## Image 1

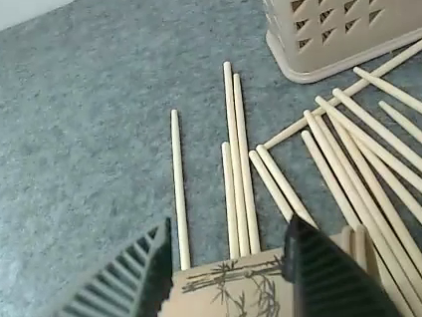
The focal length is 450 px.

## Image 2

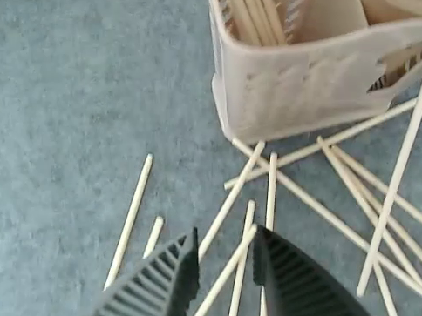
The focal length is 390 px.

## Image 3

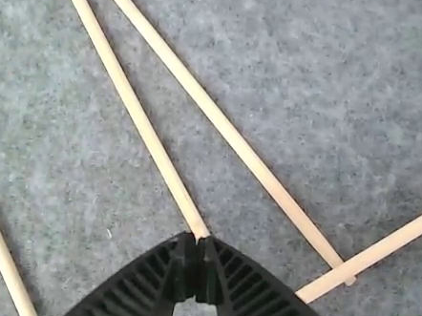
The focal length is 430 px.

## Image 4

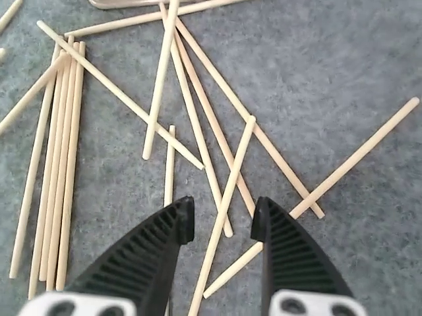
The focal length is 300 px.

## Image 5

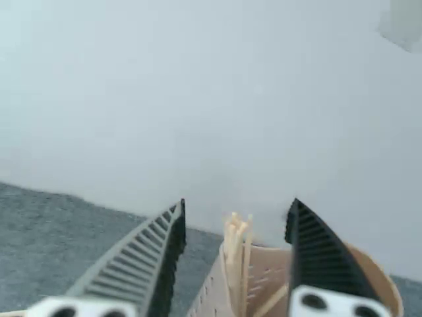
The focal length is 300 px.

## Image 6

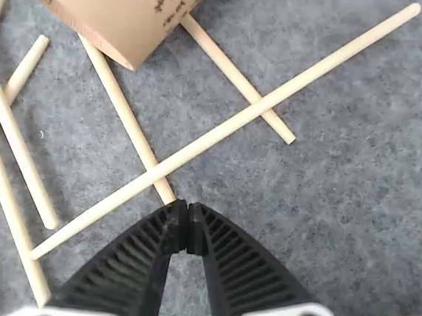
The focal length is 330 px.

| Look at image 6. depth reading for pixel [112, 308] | 3.1 in |
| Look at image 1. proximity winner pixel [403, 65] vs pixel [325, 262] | Pixel [325, 262] |
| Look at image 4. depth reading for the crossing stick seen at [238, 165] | 8.0 in |
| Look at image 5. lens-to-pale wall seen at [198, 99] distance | 13.4 in |
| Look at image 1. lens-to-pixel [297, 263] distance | 4.3 in |
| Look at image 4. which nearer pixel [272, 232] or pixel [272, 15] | Pixel [272, 232] |
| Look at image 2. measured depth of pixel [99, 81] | 13.5 in |
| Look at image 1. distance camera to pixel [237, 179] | 11.1 in |
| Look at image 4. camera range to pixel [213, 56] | 9.2 in |
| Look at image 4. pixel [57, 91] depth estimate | 9.4 in |
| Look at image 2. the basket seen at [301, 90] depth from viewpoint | 8.9 in |
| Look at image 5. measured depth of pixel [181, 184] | 16.4 in |
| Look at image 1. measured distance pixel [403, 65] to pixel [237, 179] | 5.3 in |
